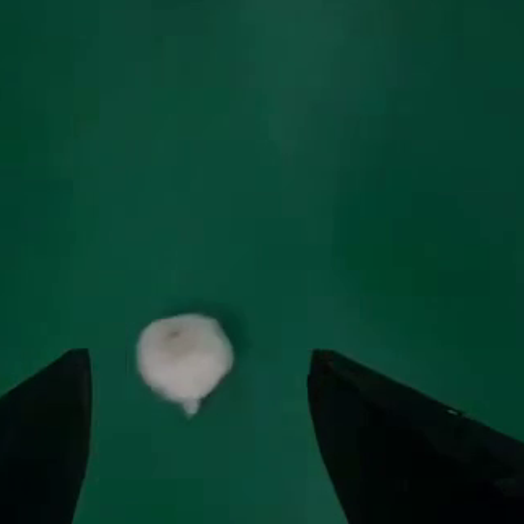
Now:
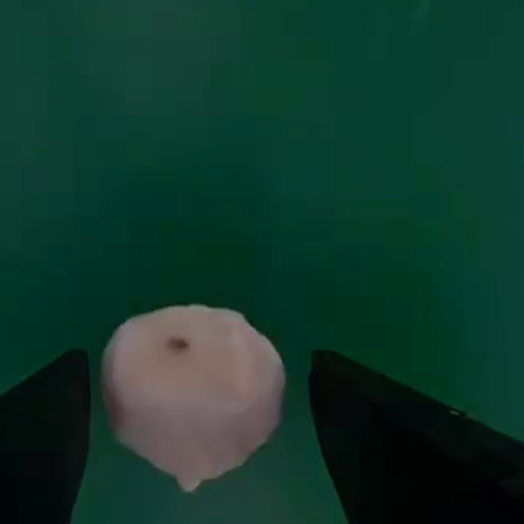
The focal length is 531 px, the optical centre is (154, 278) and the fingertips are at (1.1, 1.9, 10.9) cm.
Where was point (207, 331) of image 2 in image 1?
[190, 327]
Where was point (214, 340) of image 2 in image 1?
[193, 331]
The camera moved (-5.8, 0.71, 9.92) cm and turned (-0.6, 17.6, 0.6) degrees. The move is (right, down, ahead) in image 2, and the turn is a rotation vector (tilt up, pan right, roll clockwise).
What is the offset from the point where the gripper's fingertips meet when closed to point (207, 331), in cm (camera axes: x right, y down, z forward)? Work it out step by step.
Match in image 1: (190, 327)
Lens distortion: small
With the camera's turn undone = (190, 327) rotated by (0.6, -17.6, -0.6) degrees = (25, 323)
Disparity in x = 25 - 207 = -182 px
Pixels from centre = 25 - 154 = -129 px
Depth = (focal length * move right - pixels from centre * move ahead) / disparity = (531 * (-5.8) - (-129) * 9.92) / (-182) = (-3079.8 - (-1279.68)) / (-182) = -1800.12 / (-182) = 9.9 cm
Right of the camera = (x - centre x) * depth / focal length = (207 - 154) * 9.9 / 531 = 1.0 cm
Down from the camera = (y - centre y) * depth / focal length = (331 - 278) * 9.9 / 531 = 1.0 cm
From the fingertips = (right, down, depth) - fingertips = (1.0, 1.0, 9.9) - (1.1, 1.9, 10.9) = (-0.1, -0.9, -1.0) cm
Between the fingers? maybe
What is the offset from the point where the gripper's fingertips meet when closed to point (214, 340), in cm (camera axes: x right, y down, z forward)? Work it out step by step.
Match in image 1: (193, 331)
Lens distortion: small
With the camera's turn undone = (193, 331) rotated by (0.6, -17.6, -0.6) degrees = (28, 327)
Disparity in x = 28 - 214 = -186 px
Pixels from centre = 28 - 154 = -126 px
Depth = (focal length * move right - pixels from centre * move ahead) / disparity = (531 * (-5.8) - (-126) * 9.92) / (-186) = (-3079.8 - (-1249.92)) / (-186) = -1829.88 / (-186) = 9.8 cm
Right of the camera = (x - centre x) * depth / focal length = (214 - 154) * 9.8 / 531 = 1.1 cm
Down from the camera = (y - centre y) * depth / focal length = (340 - 278) * 9.8 / 531 = 1.1 cm
From the fingertips = (right, down, depth) - fingertips = (1.1, 1.1, 9.8) - (1.1, 1.9, 10.9) = (0.0, -0.8, -1.1) cm
Between the fingers? maybe
